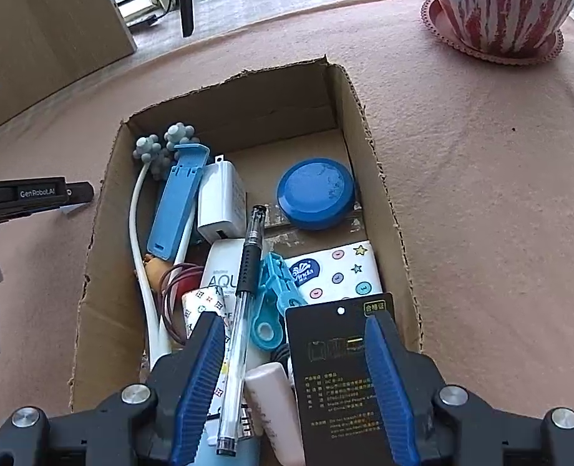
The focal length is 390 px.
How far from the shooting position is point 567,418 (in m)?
0.061

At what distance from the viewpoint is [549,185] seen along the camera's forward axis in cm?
22.7

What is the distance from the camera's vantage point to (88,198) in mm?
321

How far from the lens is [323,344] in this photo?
0.165m

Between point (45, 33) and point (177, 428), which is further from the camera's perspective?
point (45, 33)

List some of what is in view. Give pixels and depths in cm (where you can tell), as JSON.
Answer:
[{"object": "blue clip", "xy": [272, 300]}, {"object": "tissue pack", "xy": [341, 272], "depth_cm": 20.1}, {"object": "black card", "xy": [341, 388], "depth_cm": 16.4}, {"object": "pen", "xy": [244, 288], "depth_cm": 19.6}, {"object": "blue round lid", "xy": [316, 194], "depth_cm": 24.2}]

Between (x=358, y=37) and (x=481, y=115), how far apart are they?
0.155 m

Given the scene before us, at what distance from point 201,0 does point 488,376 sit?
579 mm

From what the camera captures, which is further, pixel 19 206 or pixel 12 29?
pixel 12 29

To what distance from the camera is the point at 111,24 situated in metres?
0.415

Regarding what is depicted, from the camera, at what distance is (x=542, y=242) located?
21.1 cm

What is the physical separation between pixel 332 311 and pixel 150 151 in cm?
18.2

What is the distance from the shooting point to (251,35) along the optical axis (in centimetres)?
39.4

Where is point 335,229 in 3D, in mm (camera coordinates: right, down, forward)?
(31, -2, 246)

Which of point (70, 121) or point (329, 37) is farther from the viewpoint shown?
point (70, 121)

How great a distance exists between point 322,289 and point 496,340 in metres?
0.108

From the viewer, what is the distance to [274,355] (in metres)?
0.191

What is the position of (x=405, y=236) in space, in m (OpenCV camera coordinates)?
(0.076, 0.002, 0.239)
